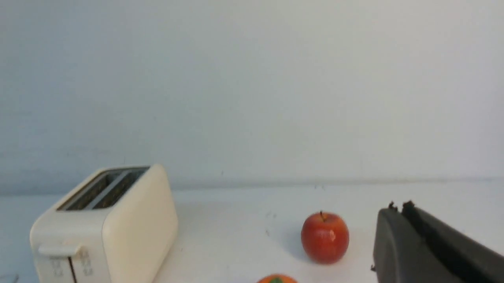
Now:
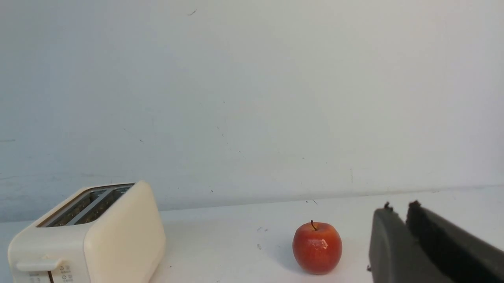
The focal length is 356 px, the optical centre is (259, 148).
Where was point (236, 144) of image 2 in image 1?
[247, 129]
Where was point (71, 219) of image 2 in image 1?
[89, 203]
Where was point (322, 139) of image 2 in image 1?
[334, 128]
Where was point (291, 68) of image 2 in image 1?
[307, 56]
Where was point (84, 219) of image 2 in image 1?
[101, 203]
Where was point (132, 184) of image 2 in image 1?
[147, 168]
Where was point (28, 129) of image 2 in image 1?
[43, 106]
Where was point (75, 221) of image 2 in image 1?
[93, 206]
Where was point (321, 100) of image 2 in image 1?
[336, 89]
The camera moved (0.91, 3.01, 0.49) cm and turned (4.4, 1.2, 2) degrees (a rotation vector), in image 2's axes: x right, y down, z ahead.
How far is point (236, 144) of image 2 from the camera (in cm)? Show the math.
In image 1: (247, 129)
Lens distortion: small
Without the rotation = (247, 129) rotated by (-4.4, -1.2, -2) degrees = (239, 157)
Parallax in y = 157 - 144 = 13 px
Pixels from centre = 157 - 148 = 9 px
Depth = (focal length * move down - pixels from centre * move ahead) / parallax = (356 * 3.01 - 9 * 0.49) / 13 = (1071.56 - 4.41) / 13 = 1067.15 / 13 = 82.1 cm
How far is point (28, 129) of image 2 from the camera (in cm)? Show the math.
In image 1: (43, 106)
Lens distortion: small
Without the rotation = (43, 106) rotated by (-4.4, -1.2, -2) degrees = (33, 141)
Parallax in y = 141 - 129 = 12 px
Pixels from centre = 141 - 148 = -7 px
Depth = (focal length * move down - pixels from centre * move ahead) / parallax = (356 * 3.01 - (-7) * 0.49) / 12 = (1071.56 - (-3.43)) / 12 = 1074.99 / 12 = 89.6 cm
